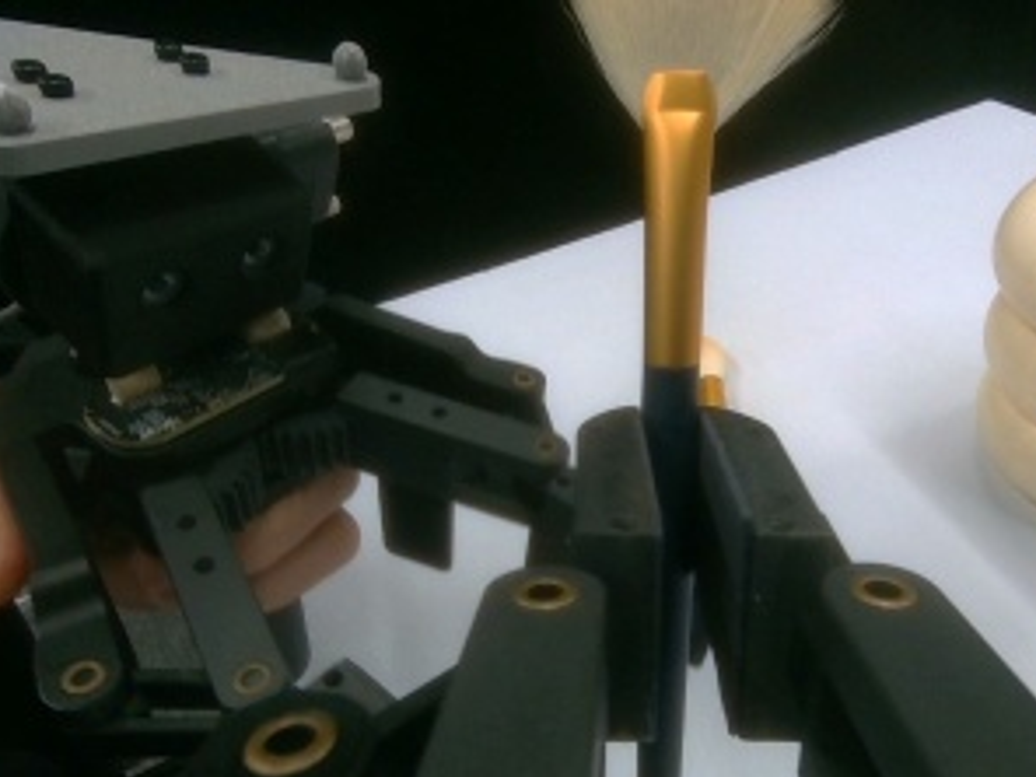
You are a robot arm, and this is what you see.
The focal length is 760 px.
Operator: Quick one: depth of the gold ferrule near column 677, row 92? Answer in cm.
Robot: around 8.2 centimetres
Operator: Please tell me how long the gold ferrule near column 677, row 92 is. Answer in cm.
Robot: around 3.2 centimetres
